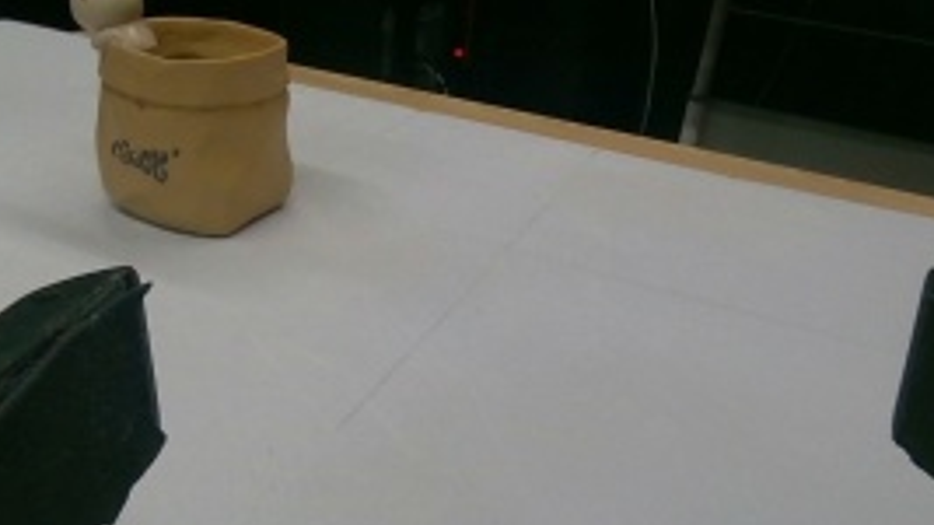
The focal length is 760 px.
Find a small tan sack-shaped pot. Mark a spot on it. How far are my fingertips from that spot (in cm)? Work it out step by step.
Where the fingertips would meet: pixel (520, 317), depth ≈ 11.2 cm
Small tan sack-shaped pot: pixel (190, 110), depth ≈ 29.9 cm
Ahead = object depth − fingertip depth = 29.9 − 11.2 = 18.7 cm
Right of the fingertips ≈ -11.5 cm
Down from the fingertips ≈ -7.0 cm
Distance = √(ahead² + right² + down²) = √(18.7² + (-11.5)² + (-7.0)²) = 23.0 cm
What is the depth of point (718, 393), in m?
0.257
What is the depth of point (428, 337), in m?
0.274
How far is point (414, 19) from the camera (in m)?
2.013
